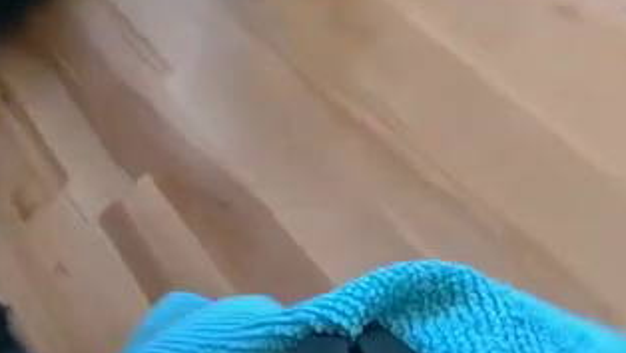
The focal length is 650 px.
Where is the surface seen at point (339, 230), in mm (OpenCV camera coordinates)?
(14, 29, 345)

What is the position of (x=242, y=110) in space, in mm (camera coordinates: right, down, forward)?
(-43, -39, 400)

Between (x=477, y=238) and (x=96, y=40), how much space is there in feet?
1.015

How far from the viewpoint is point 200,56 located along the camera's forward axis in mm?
431

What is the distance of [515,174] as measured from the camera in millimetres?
327

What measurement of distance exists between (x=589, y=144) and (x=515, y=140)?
0.034 metres

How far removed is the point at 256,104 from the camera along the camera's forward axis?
399mm

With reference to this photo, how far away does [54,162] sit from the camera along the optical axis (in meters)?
0.437

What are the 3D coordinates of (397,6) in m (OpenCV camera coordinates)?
(0.049, -0.098, 0.394)

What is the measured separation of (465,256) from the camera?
1.039ft

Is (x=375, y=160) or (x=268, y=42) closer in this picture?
(x=375, y=160)

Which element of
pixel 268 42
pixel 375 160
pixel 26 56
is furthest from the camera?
pixel 26 56

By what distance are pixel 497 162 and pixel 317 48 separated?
133 millimetres

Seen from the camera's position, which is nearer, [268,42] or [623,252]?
[623,252]

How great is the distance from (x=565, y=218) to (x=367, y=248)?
0.314 feet

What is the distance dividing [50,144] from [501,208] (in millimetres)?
302

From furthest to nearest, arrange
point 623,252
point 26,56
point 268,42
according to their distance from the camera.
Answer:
point 26,56
point 268,42
point 623,252

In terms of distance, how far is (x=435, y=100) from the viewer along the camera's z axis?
359mm

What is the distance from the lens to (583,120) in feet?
1.072

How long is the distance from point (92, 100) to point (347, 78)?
184mm

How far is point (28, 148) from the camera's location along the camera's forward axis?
451 mm

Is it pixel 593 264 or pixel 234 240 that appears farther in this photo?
pixel 234 240

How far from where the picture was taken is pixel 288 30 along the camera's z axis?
1.361ft
